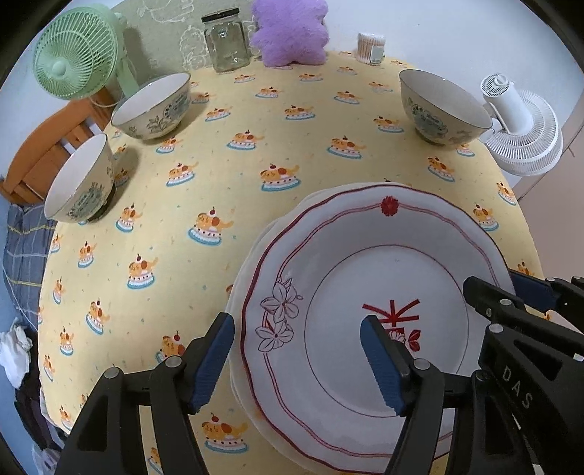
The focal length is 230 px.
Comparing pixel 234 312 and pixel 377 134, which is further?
pixel 377 134

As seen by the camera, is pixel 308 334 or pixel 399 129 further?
pixel 399 129

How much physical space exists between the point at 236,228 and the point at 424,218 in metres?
0.150

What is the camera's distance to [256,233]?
0.193m

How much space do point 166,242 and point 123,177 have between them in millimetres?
156

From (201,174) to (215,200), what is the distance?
0.045m

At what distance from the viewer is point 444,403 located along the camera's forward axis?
53 mm

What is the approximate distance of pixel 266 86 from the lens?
1.012ft

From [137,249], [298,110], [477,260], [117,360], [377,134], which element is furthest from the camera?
[298,110]

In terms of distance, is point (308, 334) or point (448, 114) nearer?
point (308, 334)

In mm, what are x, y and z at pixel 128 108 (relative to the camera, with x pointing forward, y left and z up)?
(237, 245, 201)

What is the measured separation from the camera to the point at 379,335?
8.7cm

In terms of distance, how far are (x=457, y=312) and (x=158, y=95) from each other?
44.1 centimetres

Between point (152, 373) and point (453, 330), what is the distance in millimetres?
173

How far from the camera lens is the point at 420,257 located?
0.459 ft

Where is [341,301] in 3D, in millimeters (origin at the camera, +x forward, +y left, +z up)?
(137, -31, -40)

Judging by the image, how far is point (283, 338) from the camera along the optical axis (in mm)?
119

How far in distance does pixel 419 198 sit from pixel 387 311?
0.077 metres

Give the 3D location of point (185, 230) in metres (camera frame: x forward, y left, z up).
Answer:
(0.201, 0.101, 0.008)

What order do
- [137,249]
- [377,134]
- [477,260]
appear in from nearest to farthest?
[477,260]
[137,249]
[377,134]

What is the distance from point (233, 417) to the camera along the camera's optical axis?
0.128 meters

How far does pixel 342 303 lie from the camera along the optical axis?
0.137 meters

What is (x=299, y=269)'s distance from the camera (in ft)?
0.438
